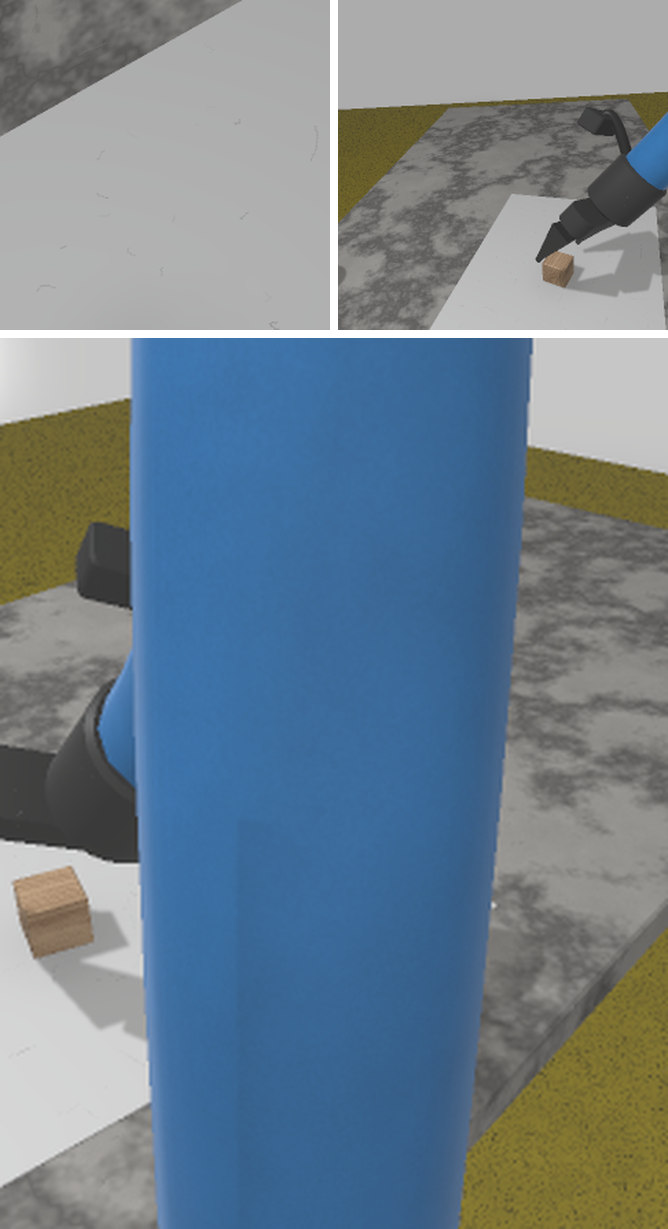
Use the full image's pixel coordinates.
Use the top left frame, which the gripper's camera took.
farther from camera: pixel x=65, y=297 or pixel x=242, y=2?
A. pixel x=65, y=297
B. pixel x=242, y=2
B. pixel x=242, y=2

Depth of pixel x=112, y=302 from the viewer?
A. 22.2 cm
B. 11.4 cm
A. 22.2 cm

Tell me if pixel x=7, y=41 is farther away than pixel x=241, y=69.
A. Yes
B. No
A. Yes

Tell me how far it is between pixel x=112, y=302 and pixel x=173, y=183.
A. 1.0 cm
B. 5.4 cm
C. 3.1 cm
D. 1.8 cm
B. 5.4 cm

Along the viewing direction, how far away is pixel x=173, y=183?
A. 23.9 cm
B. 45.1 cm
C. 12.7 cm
A. 23.9 cm

